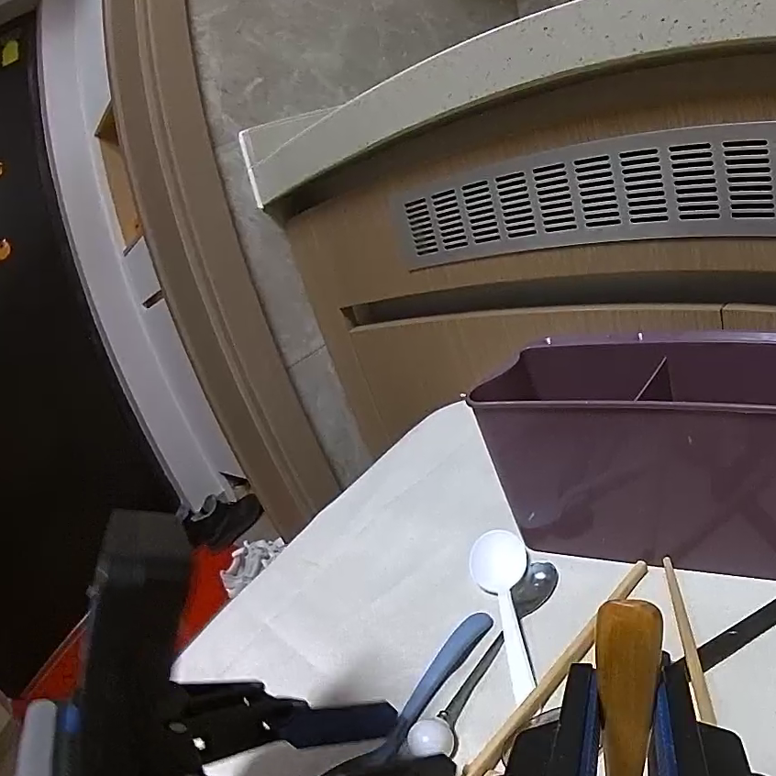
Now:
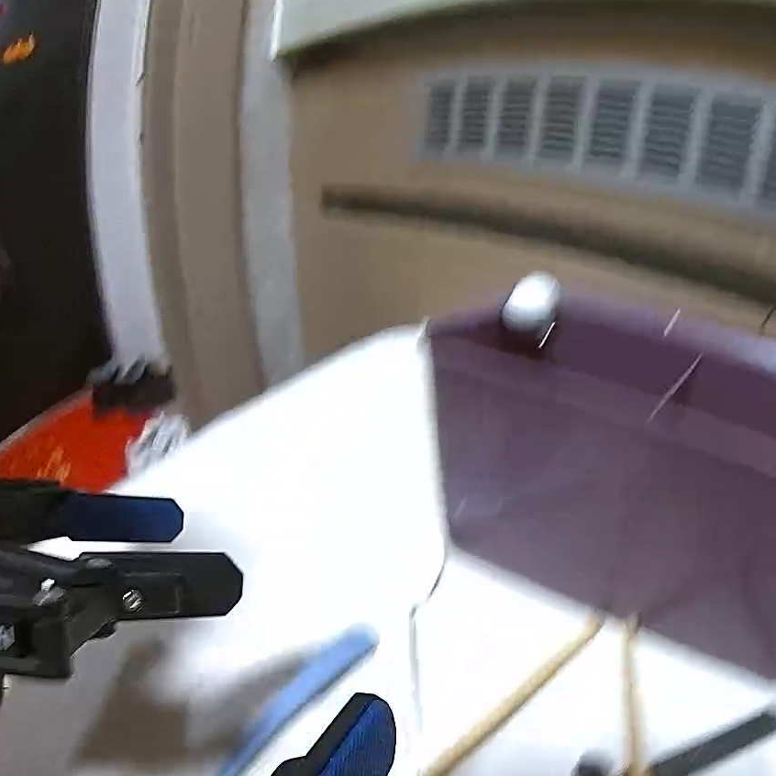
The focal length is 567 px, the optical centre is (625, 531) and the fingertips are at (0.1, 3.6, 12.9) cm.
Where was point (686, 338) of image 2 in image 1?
[655, 339]
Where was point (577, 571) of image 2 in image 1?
[624, 539]
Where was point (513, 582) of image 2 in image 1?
[579, 562]
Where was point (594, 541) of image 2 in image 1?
[631, 512]
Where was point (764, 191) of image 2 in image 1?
[684, 212]
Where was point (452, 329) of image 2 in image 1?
[485, 392]
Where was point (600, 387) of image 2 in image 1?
[605, 400]
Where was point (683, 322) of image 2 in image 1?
[652, 332]
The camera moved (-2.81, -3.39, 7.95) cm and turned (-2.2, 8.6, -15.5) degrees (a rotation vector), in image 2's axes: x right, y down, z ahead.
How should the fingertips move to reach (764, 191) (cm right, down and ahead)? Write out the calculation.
Match in image 1: (684, 212)
Lens distortion: large, but it mostly cancels out here
With the camera's turn undone = (684, 212) rotated by (2.2, -8.6, 15.5) degrees = (687, 205)
Disparity in x = 687 − 764 = -77 px
Pixels from centre = 687 − 625 = 62 px
Depth = (focal length × move right − pixels from centre × move ahead) / disparity = (567 × (-2.81) − 62 × 7.95) / (-77) = (-1593.27 − 492.9) / (-77) = -2086.17 / (-77) = 27.1 cm
Right of the camera ≈ 7.8 cm
Down from the camera ≈ -19.2 cm
From the fingertips = (right, down, depth) − fingertips = (7.8, -19.2, 27.1) − (0.1, 3.6, 12.9) = (7.7, -22.8, 14.2) cm
Between the fingers? no
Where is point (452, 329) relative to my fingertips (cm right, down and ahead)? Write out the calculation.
Match in image 1: (485, 392)
Lens distortion: too large to triangulate
Depth by eye ≈ 21.4 cm
Right of the camera ≈ -7.1 cm
Down from the camera ≈ -8.3 cm
From the fingertips = (right, down, depth) − fingertips = (-7.1, -8.3, 21.4) − (0.1, 3.6, 12.9) = (-7.2, -11.9, 8.5) cm
Between the fingers? no
